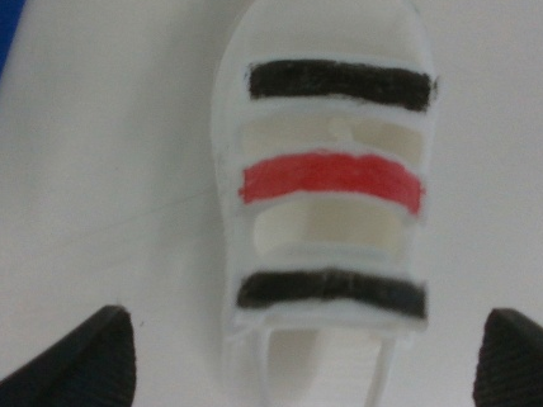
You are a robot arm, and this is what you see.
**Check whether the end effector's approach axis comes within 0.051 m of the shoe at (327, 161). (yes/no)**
yes

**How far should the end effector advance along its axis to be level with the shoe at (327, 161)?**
Looks like 1.8 cm.

